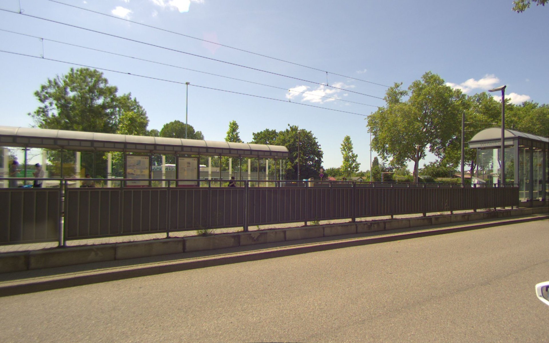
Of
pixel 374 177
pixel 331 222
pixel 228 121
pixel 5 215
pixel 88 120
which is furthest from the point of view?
pixel 374 177

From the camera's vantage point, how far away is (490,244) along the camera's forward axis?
6.60 meters

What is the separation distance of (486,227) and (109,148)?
17136 millimetres

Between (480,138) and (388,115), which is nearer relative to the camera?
(480,138)

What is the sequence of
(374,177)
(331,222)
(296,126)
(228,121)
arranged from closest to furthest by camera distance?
(331,222) → (228,121) → (374,177) → (296,126)

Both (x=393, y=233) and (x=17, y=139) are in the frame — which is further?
(x=17, y=139)

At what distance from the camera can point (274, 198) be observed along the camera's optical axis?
5.77m

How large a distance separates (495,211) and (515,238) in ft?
11.0

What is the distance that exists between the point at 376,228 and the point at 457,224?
125 inches

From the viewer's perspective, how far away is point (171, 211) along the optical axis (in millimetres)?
4746

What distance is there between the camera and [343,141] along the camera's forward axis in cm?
4587

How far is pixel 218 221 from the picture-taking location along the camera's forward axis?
5.11 metres

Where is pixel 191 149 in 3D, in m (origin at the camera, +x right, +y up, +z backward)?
(-4.73, 1.28, -15.69)

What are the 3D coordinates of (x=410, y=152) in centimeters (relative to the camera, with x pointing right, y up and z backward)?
(2428, 362, -5120)

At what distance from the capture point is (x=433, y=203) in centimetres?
858

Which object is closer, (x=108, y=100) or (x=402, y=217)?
(x=402, y=217)

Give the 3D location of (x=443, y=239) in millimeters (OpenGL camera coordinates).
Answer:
(4118, -1555, -6960)

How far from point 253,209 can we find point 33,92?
48091mm

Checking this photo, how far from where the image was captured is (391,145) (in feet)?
160

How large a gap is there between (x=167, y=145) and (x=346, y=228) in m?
11.6

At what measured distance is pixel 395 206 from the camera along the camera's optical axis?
7.71 m

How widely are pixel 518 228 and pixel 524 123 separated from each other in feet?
205

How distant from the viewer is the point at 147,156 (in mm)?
16106
